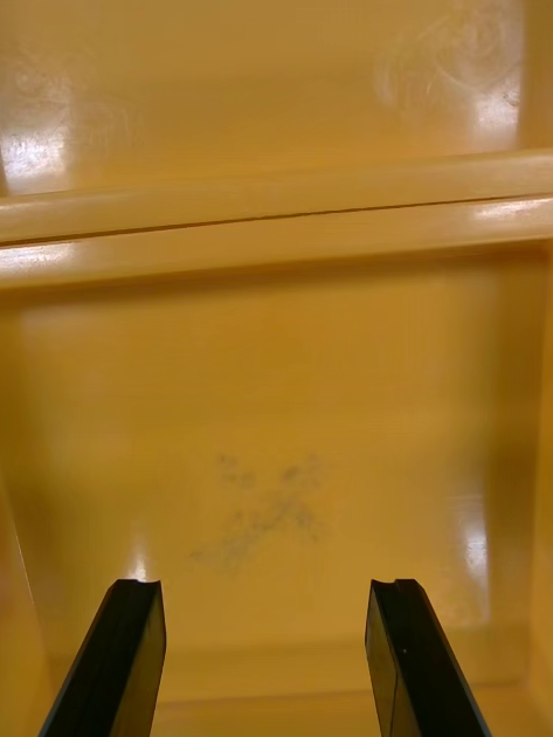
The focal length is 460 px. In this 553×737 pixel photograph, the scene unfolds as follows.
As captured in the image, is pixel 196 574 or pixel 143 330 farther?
pixel 196 574

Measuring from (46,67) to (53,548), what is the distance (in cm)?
25.1

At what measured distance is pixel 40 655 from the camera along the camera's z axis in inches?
10.99

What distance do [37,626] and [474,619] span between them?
26.7 cm

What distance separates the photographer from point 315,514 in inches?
10.33

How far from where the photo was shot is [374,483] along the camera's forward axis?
259 mm

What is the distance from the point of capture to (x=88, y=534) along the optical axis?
263 mm

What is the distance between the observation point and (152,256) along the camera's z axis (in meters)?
0.166

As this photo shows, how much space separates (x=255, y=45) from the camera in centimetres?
20.6

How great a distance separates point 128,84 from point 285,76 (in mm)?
73

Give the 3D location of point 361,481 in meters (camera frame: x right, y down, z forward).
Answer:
(0.047, 0.063, 0.258)

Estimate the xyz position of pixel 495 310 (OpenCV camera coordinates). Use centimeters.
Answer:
(11.2, -3.0, 23.8)

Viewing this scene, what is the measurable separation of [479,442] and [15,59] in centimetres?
29.7

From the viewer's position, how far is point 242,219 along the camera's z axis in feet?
0.540

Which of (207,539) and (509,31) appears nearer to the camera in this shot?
(509,31)

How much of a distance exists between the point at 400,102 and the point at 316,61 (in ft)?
0.141

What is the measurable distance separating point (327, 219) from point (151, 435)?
15.1 centimetres

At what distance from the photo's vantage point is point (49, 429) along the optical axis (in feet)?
0.814

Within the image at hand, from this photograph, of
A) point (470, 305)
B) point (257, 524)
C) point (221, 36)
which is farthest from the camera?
point (257, 524)

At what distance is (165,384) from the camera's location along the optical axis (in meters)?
0.243

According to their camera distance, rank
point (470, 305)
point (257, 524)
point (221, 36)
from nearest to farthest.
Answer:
point (221, 36), point (470, 305), point (257, 524)

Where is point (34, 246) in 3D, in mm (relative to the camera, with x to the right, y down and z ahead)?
(-88, -44, 165)

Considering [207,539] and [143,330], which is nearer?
[143,330]
